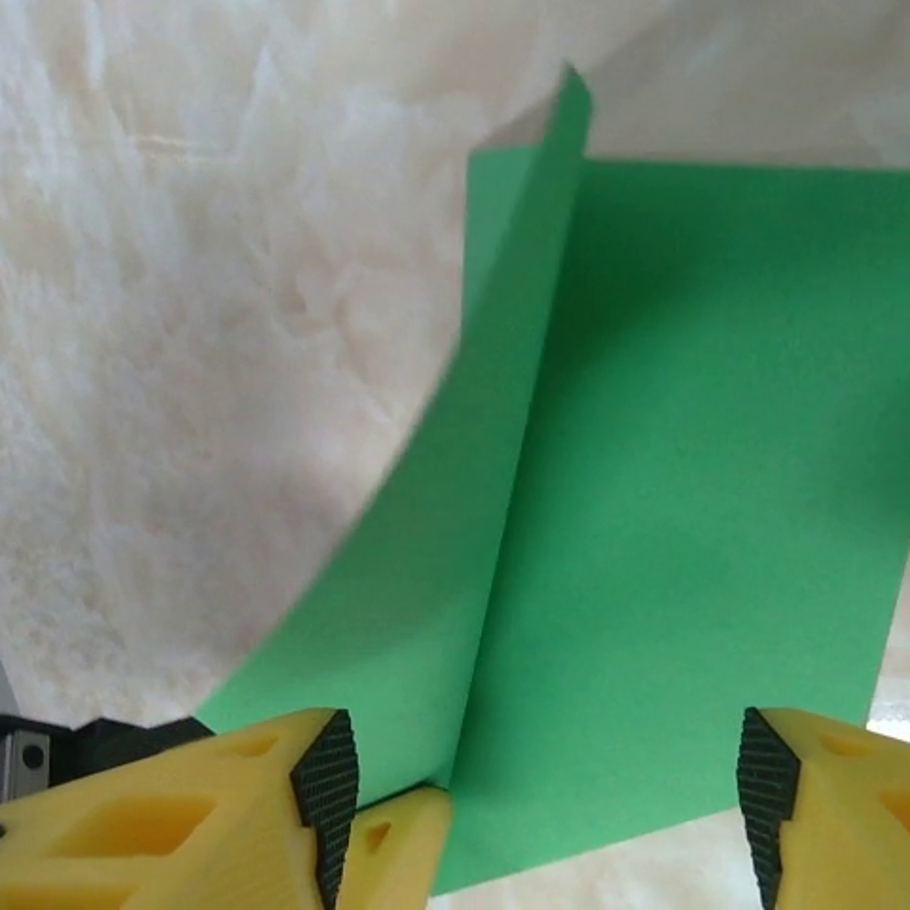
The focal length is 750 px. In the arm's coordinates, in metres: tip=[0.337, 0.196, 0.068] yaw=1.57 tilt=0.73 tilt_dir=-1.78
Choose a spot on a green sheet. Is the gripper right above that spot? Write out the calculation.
Green sheet: pixel (689, 560)
Where the gripper would land: (751, 590)
Error right in the picture ~ -0.012 m
Error up in the picture ~ 0.003 m
Picture right, in the arm's axes = (cos(yaw), sin(yaw)) = (cos(1.57), sin(1.57)) = (0.001, 1.000)
Picture up, in the arm's axes = (-sin(yaw), cos(yaw)) = (-1.000, 0.001)
Move = error right * picture right + error up * picture up = -0.012 * (0.001, 1.000) + 0.003 * (-1.000, 0.001) = (-0.003, -0.012) m
Target = tip + move = (0.337, 0.196) + (-0.003, -0.012) = (0.334, 0.184) m
Length of the move = sqrt((-0.003)**2 + (-0.012)**2) = 0.012 m
Lined up (within 0.02 m)? 0.012 < 0.02, so yes
